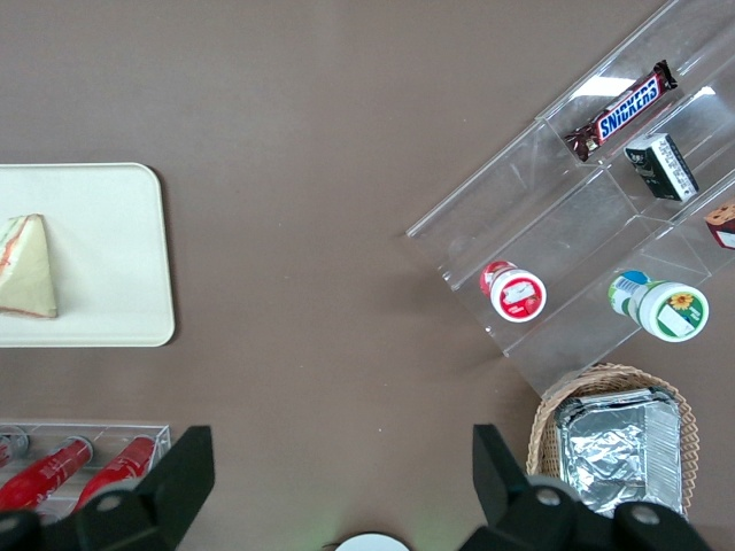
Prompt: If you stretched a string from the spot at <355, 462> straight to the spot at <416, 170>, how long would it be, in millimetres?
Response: 429

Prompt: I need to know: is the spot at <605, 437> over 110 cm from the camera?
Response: no

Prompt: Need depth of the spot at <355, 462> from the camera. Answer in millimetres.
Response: 675

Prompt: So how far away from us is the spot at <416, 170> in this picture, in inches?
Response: 23.1

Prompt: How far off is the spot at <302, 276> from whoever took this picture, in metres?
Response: 0.618

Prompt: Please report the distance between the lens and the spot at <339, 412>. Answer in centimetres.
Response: 65.9

